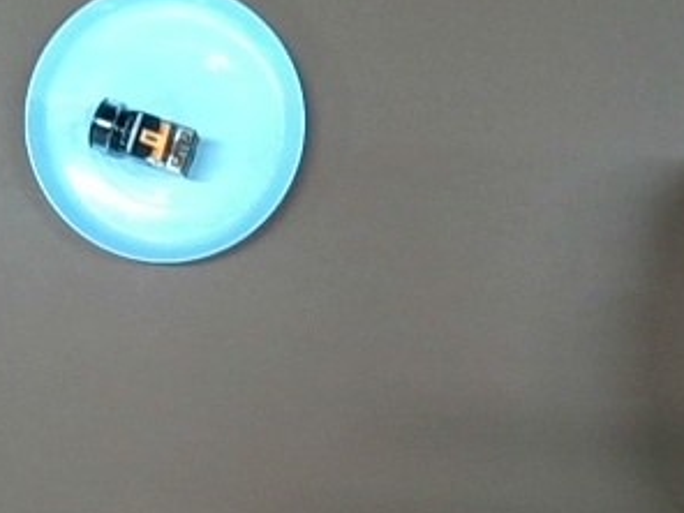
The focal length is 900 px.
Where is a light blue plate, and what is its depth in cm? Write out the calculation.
Location: (186, 54)
Endpoints: (26, 122), (303, 122)
Apparent size = 303 - 26 = 277 px
Real size ≈ 18.5 cm
Distance = focal length × real size / apparent size = 900 × 18.5 / 277 = 60.1 cm
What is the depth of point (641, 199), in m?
0.616
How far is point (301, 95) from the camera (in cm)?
59.6
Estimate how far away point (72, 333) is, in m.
0.615
